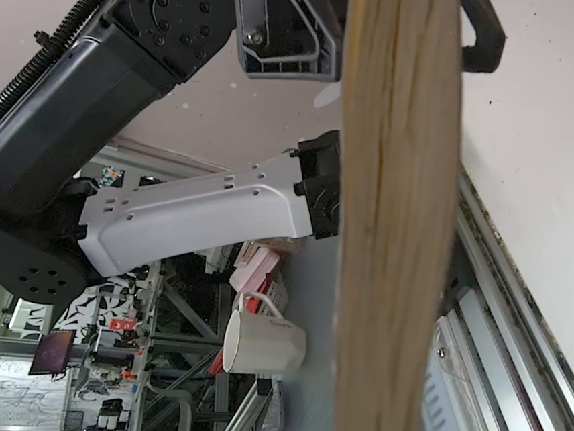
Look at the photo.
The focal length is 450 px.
Let me know the depth of pixel 473,194. I need it in centimetres. Number only. Answer: 41.8
How much more distant than pixel 318,162 is pixel 28,19 (centimetres)? Number only. Answer: 23.3
what is distance of pixel 167,199 to the camera
I need it in centimetres. Number only. Answer: 41.3
How far away from the viewer does pixel 162,171 sit (centimetres)? Number only. Answer: 77.4
Which of these is closer to the viewer: pixel 534,384 or pixel 483,185? Answer: pixel 534,384
How far from pixel 318,162 is pixel 534,384 (centimetres)? Number only. Answer: 24.7
